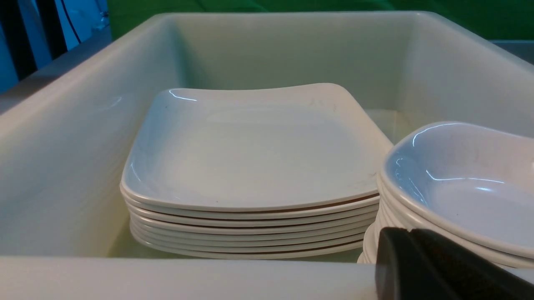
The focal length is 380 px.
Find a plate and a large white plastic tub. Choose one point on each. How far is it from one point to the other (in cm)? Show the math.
Plate: at (255, 150), depth ≈ 37.6 cm
Large white plastic tub: at (423, 73), depth ≈ 47.6 cm
Difference in the image plane ≈ 23.0 cm
Depth difference = 47.6 - 37.6 = 10.0 cm
Distance = sqrt(difference in the image plane^2 + depth difference^2) = sqrt(23.0^2 + 10.0^2) = 25.1 cm
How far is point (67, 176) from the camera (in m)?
0.29
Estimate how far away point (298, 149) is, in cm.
37.5
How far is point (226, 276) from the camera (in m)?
0.12
